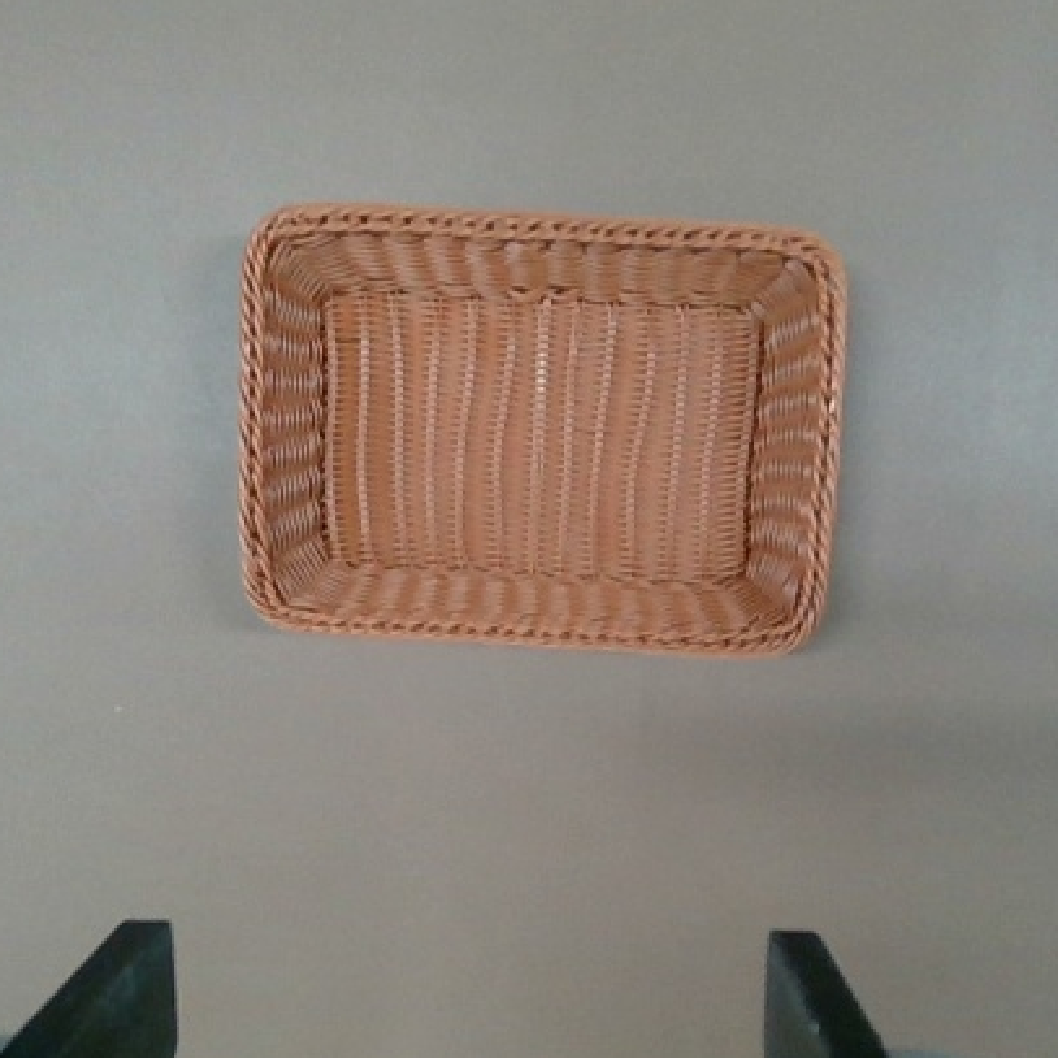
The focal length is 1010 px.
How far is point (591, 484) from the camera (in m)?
0.639
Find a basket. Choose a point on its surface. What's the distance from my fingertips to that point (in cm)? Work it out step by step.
Where the fingertips would meet: at (472, 984), depth: about 16.4 cm
Basket: at (531, 430), depth: about 63.5 cm
Ahead = object depth - fingertip depth = 63.5 - 16.4 = 47.1 cm
Right of the fingertips: about 0.8 cm
Down from the fingertips: about -17.1 cm
Distance = sqrt(ahead^2 + right^2 + down^2) = sqrt(47.1^2 + 0.8^2 + (-17.1)^2) = 50.1 cm
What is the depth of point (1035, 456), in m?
0.634
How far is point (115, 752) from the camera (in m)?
0.670
